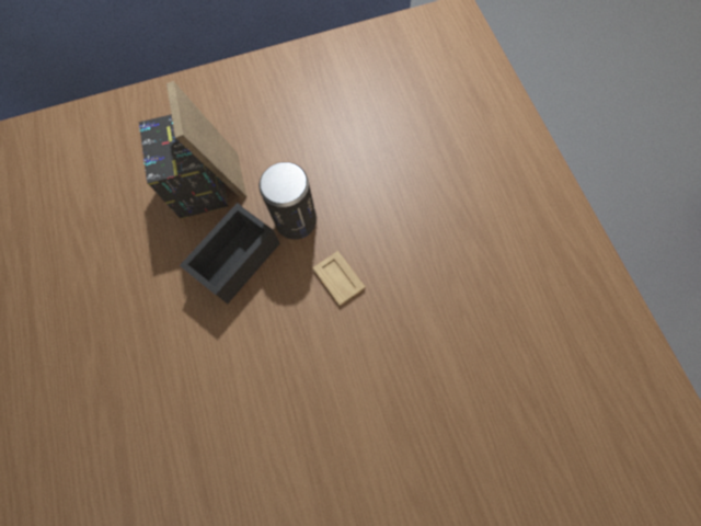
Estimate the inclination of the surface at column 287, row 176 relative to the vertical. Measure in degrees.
90
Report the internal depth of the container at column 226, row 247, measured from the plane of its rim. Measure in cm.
5
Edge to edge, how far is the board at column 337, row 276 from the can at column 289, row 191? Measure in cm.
5
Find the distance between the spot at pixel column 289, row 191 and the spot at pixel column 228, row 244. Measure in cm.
16
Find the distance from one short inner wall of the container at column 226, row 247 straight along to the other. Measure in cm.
10
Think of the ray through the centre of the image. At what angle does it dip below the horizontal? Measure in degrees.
71
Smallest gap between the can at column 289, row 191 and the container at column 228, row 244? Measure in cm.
1
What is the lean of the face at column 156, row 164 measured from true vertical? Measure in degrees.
90
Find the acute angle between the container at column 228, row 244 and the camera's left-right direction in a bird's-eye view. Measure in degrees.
53
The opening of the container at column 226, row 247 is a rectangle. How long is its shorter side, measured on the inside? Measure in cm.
5
